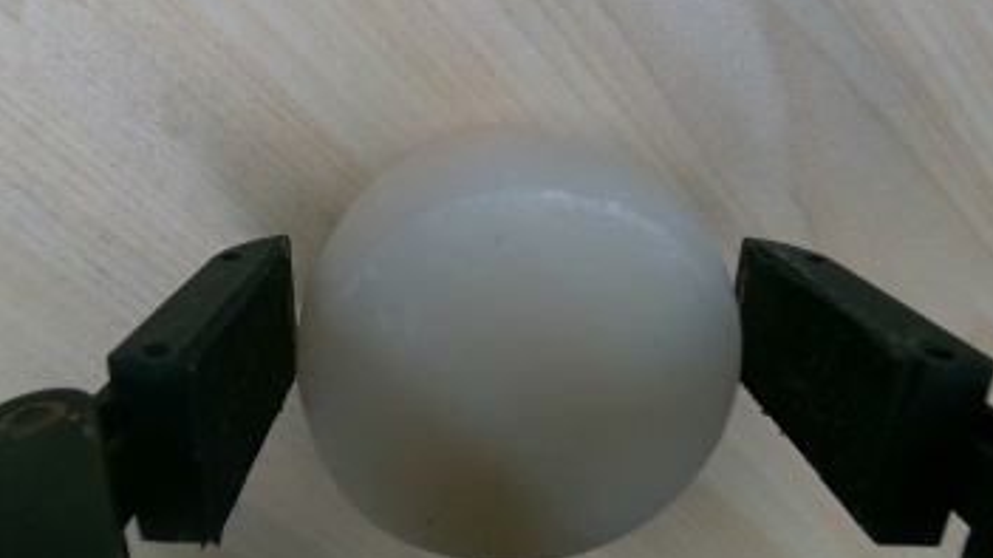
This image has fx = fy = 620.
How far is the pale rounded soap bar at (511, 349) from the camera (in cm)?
8.1
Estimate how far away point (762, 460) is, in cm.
13.8
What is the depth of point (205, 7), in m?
0.100
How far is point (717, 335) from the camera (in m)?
0.079
